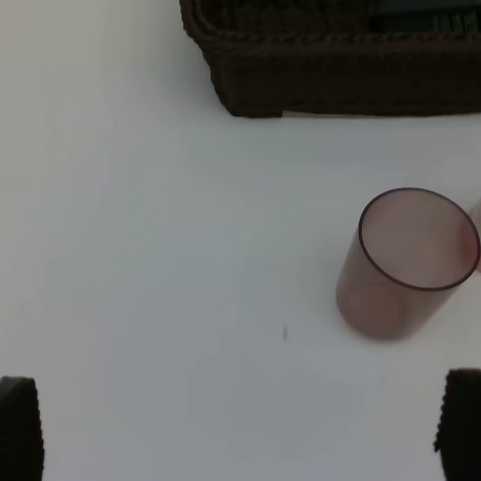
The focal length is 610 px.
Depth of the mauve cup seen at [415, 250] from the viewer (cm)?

It's about 40.7 cm away.

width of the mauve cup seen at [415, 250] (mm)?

Just about 67 mm.

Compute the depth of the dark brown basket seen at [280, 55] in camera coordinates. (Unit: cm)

45.0 cm or so.

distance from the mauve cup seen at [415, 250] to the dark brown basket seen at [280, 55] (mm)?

About 171 mm.

